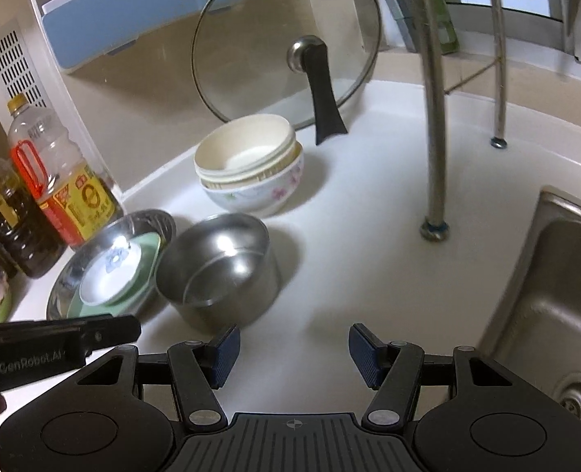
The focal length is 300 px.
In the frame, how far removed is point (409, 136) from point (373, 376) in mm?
439

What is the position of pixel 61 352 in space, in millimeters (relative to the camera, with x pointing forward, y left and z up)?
(104, 106, -51)

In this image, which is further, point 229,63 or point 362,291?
point 229,63

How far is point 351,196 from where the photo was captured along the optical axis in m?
0.36

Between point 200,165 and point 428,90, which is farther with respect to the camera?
point 200,165

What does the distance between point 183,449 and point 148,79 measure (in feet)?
1.53

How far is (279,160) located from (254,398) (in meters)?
0.22

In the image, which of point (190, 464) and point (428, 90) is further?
point (428, 90)

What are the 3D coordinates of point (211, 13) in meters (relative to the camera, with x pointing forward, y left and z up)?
(0.325, 0.107, 0.305)

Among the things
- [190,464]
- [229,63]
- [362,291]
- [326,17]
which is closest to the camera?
[190,464]

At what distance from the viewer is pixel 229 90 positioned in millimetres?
467

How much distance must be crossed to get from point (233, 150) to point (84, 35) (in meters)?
0.26

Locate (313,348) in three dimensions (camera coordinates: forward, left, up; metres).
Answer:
(0.224, -0.018, -0.086)

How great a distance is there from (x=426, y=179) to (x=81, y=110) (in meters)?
0.47

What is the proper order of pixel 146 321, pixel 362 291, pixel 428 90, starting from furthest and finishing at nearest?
pixel 146 321 → pixel 362 291 → pixel 428 90

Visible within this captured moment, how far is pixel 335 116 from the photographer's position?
46.5 centimetres

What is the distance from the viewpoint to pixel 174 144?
0.44 m

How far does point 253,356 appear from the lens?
23.1 centimetres

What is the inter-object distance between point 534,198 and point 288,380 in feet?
1.12

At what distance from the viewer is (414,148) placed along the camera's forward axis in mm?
411

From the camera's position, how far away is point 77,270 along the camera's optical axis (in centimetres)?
36.2

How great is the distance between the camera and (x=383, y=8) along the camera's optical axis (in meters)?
0.43

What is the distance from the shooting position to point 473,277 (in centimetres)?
23.2
